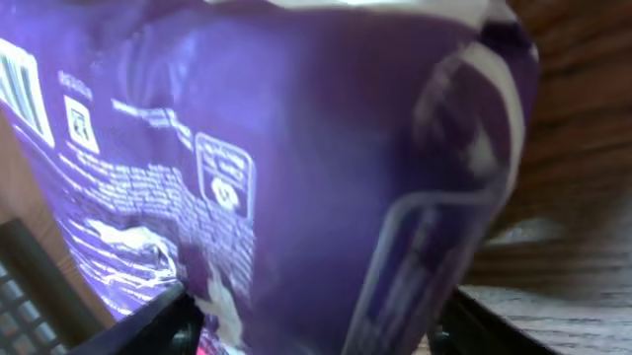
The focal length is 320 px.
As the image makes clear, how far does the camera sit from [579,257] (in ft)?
0.248

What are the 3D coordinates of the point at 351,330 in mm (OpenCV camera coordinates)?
(8, 32, 65)

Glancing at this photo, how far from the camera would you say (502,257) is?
86mm

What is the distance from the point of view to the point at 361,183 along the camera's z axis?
5.4 centimetres

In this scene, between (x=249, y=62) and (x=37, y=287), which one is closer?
(x=249, y=62)

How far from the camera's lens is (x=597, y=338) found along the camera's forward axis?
81 millimetres

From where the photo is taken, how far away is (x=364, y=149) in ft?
0.173

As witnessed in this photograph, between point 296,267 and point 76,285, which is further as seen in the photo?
point 76,285

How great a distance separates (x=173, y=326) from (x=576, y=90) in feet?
0.330

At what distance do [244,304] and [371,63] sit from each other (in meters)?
0.056

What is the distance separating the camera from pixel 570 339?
8.5 cm

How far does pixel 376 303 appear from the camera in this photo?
0.206ft

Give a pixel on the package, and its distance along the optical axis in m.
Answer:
[297,148], 0.054 m

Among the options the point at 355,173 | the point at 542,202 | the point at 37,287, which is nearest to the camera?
the point at 355,173

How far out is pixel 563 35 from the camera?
0.061 meters

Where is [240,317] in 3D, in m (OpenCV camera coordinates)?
(-0.017, 0.033, 0.073)

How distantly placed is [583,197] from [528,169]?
1.2cm
